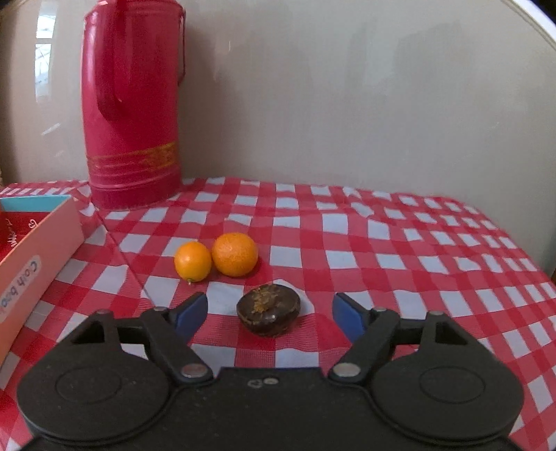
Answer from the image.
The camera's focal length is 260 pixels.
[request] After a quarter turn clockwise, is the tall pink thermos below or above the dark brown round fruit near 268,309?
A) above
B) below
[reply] A
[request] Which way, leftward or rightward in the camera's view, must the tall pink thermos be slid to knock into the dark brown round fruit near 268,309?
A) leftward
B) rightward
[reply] B
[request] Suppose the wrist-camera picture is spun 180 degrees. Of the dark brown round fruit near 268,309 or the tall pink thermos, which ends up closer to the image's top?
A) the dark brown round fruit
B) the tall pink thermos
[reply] A
